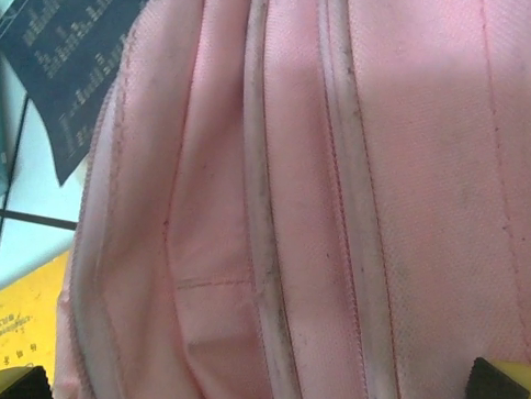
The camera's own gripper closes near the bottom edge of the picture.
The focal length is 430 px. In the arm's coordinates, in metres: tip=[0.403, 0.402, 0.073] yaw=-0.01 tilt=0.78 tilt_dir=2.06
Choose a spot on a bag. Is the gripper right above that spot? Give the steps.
Bag: at (336, 212)
Going straight down, the gripper lands at: (275, 381)
Offset right in the image ~ 0.018 m
Offset up in the image ~ 0.038 m
Image right, in the arm's axes = (cos(yaw), sin(yaw)) = (cos(-0.01), sin(-0.01)) = (1.000, -0.010)
Image up, in the arm's axes = (-sin(yaw), cos(yaw)) = (0.010, 1.000)
Move = offset right * image right + offset up * image up = 0.018 * (1.000, -0.010) + 0.038 * (0.010, 1.000) = (0.018, 0.038) m
New position = tip + move = (0.403, 0.402) + (0.018, 0.038) = (0.421, 0.440) m
Distance to move = sqrt(0.018**2 + 0.038**2) = 0.042 m
Lined up (within 0.02 m)? 0.042 >= 0.02, so no
